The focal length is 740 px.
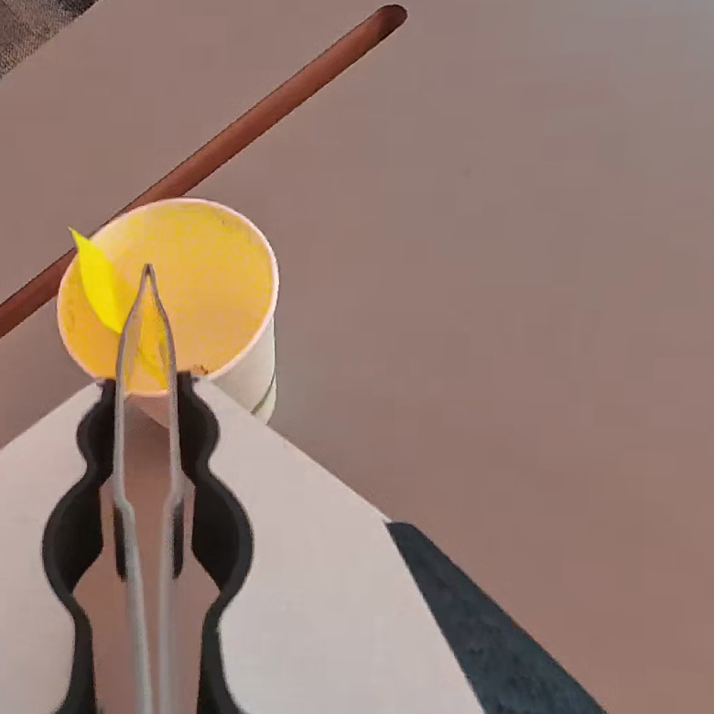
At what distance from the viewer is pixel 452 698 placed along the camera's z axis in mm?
74

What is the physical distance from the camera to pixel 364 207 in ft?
1.427

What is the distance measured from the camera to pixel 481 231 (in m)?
0.425

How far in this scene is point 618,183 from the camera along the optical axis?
1.423 ft

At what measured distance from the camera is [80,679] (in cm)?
6.6

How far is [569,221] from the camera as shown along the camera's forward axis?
0.425m

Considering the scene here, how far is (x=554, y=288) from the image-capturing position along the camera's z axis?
0.409 m

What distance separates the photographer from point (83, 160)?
18.09 inches
